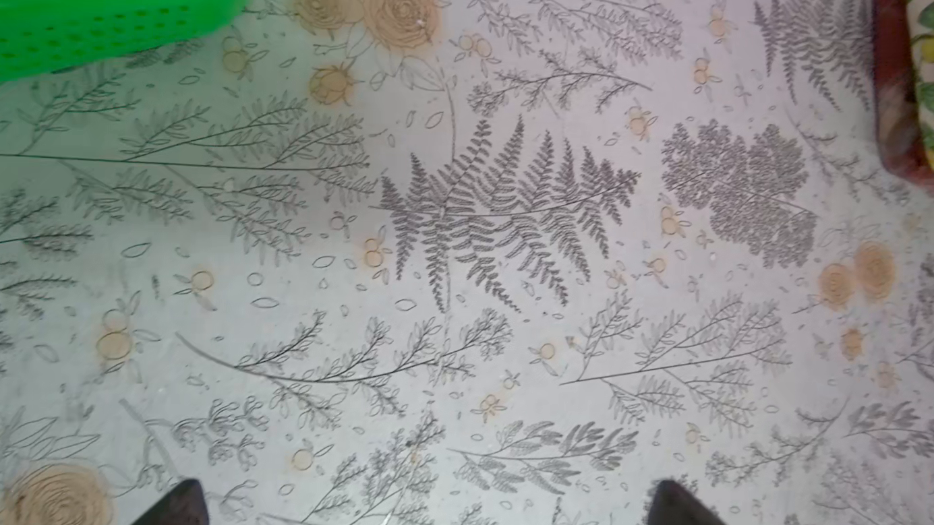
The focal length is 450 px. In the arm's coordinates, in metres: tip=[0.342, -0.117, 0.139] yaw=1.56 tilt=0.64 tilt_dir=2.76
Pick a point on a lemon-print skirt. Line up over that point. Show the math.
Lemon-print skirt: at (930, 53)
Where the gripper would land: (356, 394)
Gap right in the picture: about 0.370 m
Gap up in the picture: about 0.194 m
Picture right, in the arm's axes = (cos(yaw), sin(yaw)) = (cos(1.56), sin(1.56)) = (0.011, 1.000)
Picture up, in the arm's axes = (-sin(yaw), cos(yaw)) = (-1.000, 0.011)
Move = gap right * picture right + gap up * picture up = 0.370 * (0.011, 1.000) + 0.194 * (-1.000, 0.011) = (-0.190, 0.372) m
Goal = tip + move = (0.342, -0.117) + (-0.190, 0.372) = (0.152, 0.255) m
Distance to move = sqrt((-0.190)^2 + 0.372^2) = 0.418 m
Already lined up (within 0.02 m)? 0.418 >= 0.02, so no
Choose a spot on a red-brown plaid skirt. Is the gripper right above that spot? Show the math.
Red-brown plaid skirt: at (890, 32)
Where the gripper would land: (356, 394)
Gap right in the picture: about 0.374 m
Gap up in the picture: about 0.221 m
Picture right, in the arm's axes = (cos(yaw), sin(yaw)) = (cos(1.56), sin(1.56)) = (0.011, 1.000)
Picture up, in the arm's axes = (-sin(yaw), cos(yaw)) = (-1.000, 0.011)
Move = gap right * picture right + gap up * picture up = 0.374 * (0.011, 1.000) + 0.221 * (-1.000, 0.011) = (-0.217, 0.376) m
Goal = tip + move = (0.342, -0.117) + (-0.217, 0.376) = (0.125, 0.259) m
Distance to move = sqrt((-0.217)^2 + 0.376^2) = 0.434 m
Lined up (within 0.02 m)? 0.434 >= 0.02, so no
